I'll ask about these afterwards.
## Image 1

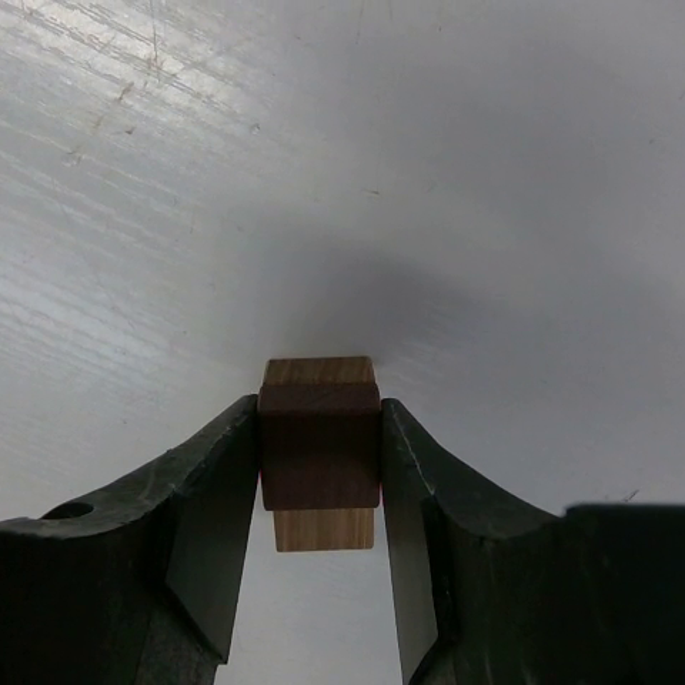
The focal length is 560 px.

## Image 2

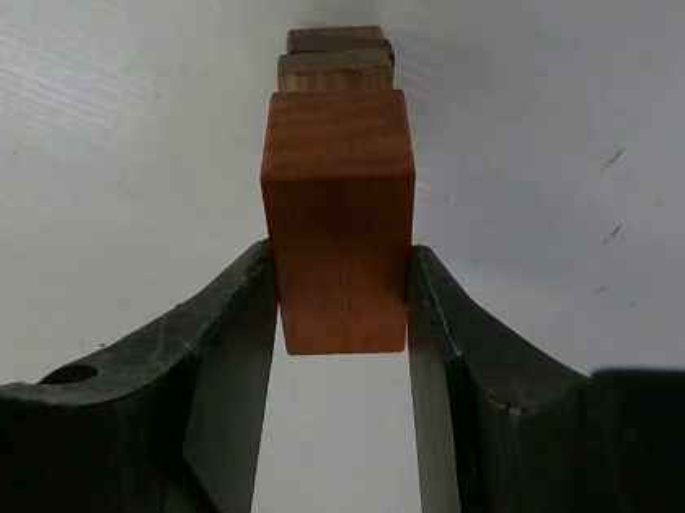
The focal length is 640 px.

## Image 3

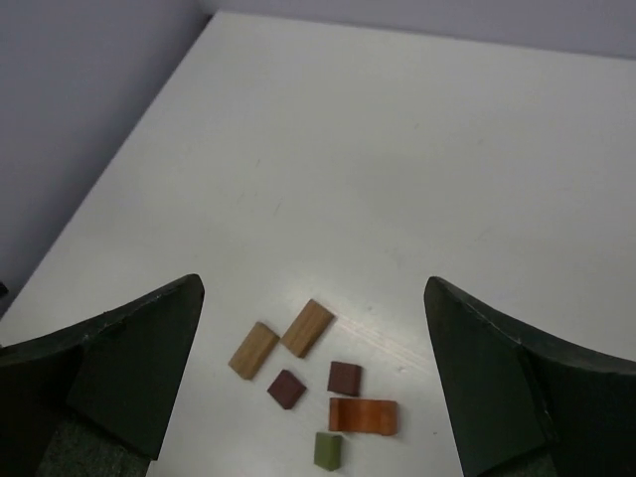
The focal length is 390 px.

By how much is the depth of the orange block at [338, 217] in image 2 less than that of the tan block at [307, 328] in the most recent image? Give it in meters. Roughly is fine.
0.29 metres

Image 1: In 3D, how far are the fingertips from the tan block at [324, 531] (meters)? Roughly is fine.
0.04 metres

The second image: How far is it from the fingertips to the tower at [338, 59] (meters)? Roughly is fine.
0.05 metres

